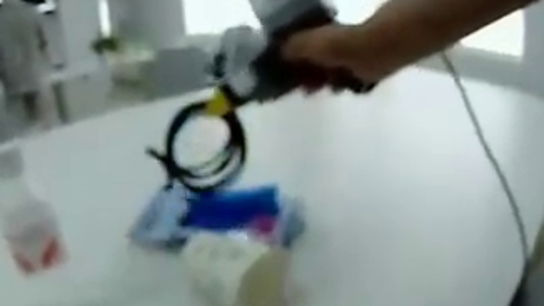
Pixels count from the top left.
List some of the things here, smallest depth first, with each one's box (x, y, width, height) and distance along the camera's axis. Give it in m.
- blue plastic package: [128, 186, 176, 63], 0.438 m
- white chair: [145, 47, 65, 52], 1.642 m
- white chair: [53, 60, 60, 64], 3.030 m

